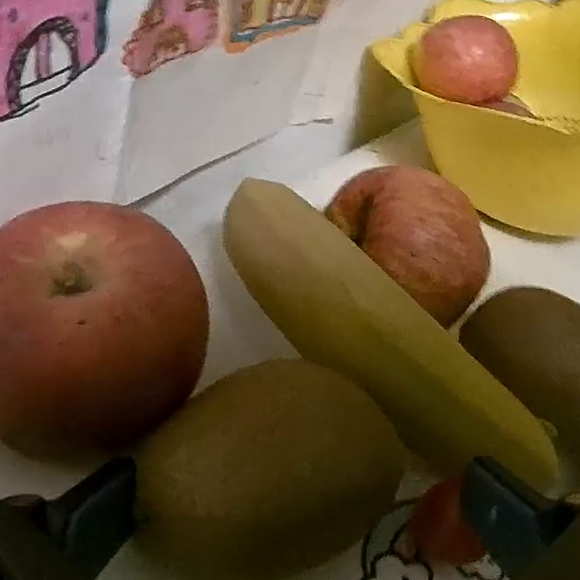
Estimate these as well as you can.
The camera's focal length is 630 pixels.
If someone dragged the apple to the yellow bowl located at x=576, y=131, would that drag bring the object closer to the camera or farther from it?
farther

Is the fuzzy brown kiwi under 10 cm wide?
yes

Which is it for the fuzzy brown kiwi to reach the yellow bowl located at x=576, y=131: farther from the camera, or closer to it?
farther

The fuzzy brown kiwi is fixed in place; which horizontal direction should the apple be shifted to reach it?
right

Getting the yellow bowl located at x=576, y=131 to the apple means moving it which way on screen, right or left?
left

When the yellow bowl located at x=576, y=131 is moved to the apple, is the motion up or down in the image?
down

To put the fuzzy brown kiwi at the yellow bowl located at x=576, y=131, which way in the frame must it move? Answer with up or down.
up

